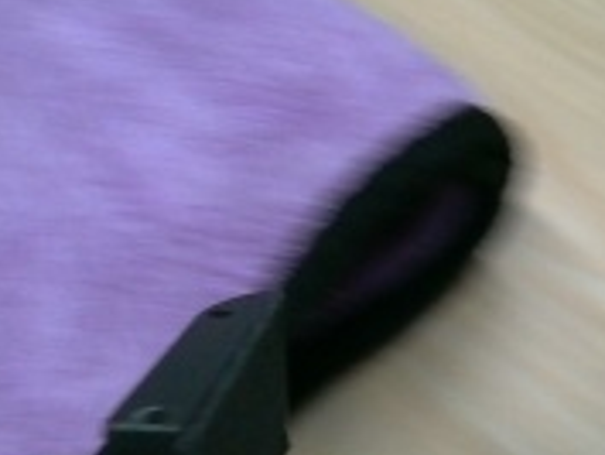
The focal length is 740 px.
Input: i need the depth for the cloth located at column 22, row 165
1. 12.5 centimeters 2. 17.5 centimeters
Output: 2.
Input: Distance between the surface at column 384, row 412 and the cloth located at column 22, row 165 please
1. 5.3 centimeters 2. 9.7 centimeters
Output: 2.
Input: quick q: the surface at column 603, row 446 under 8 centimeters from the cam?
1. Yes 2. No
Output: 2.
